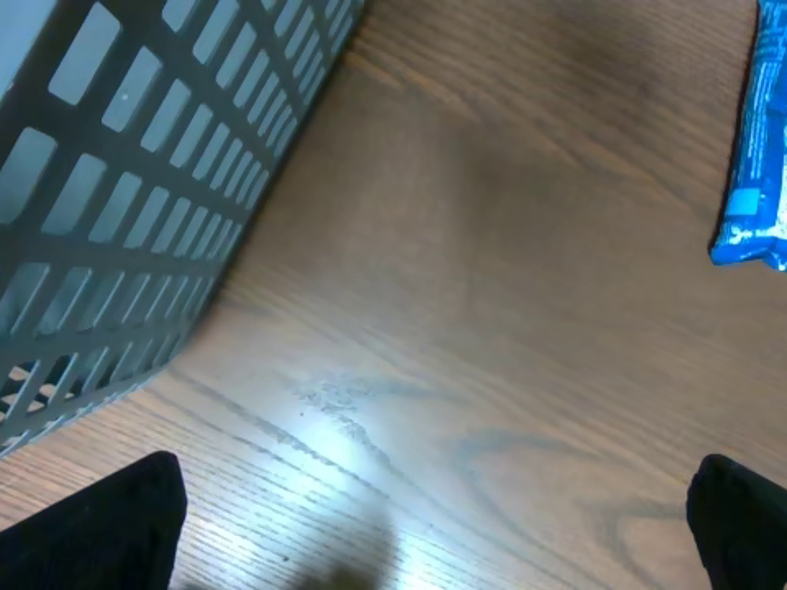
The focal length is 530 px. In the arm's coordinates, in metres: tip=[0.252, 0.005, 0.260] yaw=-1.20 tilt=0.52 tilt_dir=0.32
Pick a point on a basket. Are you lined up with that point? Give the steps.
Basket: pixel (69, 248)
Spot straight below the gripper: (418, 369)
Gap right in the image ≈ -0.113 m
Gap up in the image ≈ 0.052 m
Image right, in the arm's axes = (cos(yaw), sin(yaw)) = (cos(-1.20), sin(-1.20)) = (0.362, -0.932)
Image up, in the arm's axes = (-sin(yaw), cos(yaw)) = (0.932, 0.362)
Move = gap right × image right + gap up × image up = -0.113 × (0.362, -0.932) + 0.052 × (0.932, 0.362) = (0.008, 0.124) m
Target = tip + move = (0.252, 0.005) + (0.008, 0.124) = (0.260, 0.129) m
Distance to move = √(0.008² + 0.124²) = 0.124 m
Lined up (within 0.02 m)? 0.124 ≥ 0.02, so no
